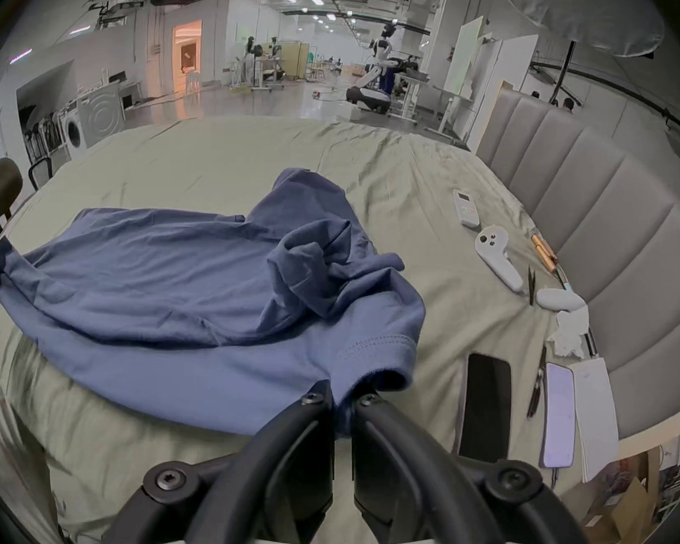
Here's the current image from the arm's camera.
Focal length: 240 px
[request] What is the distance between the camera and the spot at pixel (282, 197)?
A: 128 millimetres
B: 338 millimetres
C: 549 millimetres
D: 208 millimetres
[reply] B
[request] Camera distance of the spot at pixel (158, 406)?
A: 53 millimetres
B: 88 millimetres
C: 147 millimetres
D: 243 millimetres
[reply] C
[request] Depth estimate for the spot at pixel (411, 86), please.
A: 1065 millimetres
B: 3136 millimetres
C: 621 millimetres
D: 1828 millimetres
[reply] B
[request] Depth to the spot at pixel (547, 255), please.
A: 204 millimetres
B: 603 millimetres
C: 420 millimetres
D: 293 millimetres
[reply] C
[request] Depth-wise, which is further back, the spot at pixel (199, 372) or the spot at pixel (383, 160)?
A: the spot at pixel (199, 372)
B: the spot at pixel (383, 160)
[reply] B
